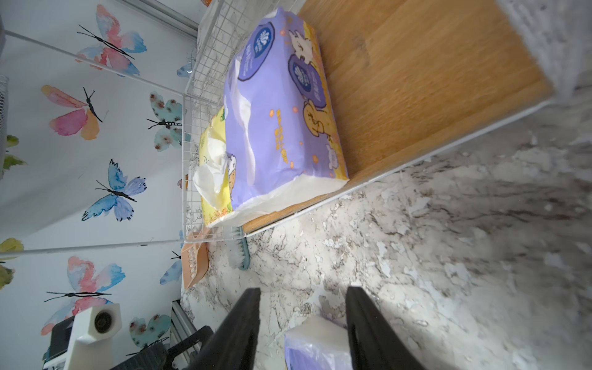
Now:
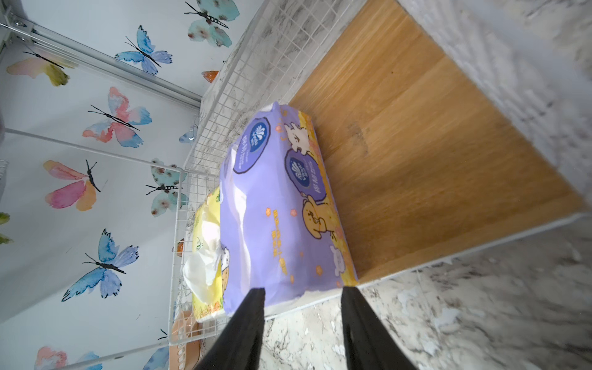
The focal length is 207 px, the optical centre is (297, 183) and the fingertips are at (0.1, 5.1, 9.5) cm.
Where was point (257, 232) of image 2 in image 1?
[261, 133]
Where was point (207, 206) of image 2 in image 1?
[212, 127]
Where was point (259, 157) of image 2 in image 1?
[263, 61]
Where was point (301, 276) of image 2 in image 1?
[299, 160]
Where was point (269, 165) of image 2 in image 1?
[272, 67]
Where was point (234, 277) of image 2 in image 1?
[241, 176]
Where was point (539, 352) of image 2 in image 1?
[486, 219]
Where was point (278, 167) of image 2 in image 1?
[282, 68]
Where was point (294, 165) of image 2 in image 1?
[297, 70]
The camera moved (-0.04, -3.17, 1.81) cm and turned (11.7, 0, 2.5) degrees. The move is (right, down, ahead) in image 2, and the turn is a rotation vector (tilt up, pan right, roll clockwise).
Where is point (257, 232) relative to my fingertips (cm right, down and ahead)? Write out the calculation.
In image 1: (261, 133)
Lens distortion: small, but non-square pixels can throw off triangulation
Estimated depth ≈ 13.6 cm
Right of the camera ≈ -2.6 cm
Down from the camera ≈ 3.0 cm
Offset = (right, down, depth) - fingertips = (-2.6, 3.0, 13.6) - (0.1, 5.1, 9.5) = (-2.7, -2.1, 4.1) cm
If I closed now, would that point be between the fingertips? no
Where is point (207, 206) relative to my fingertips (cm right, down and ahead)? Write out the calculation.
In image 1: (212, 127)
Lens distortion: small, but non-square pixels can throw off triangulation
Estimated depth ≈ 24.3 cm
Right of the camera ≈ -10.5 cm
Down from the camera ≈ 2.4 cm
Offset = (right, down, depth) - fingertips = (-10.5, 2.4, 24.3) - (0.1, 5.1, 9.5) = (-10.6, -2.7, 14.8) cm
If I closed now, would that point be between the fingertips? no
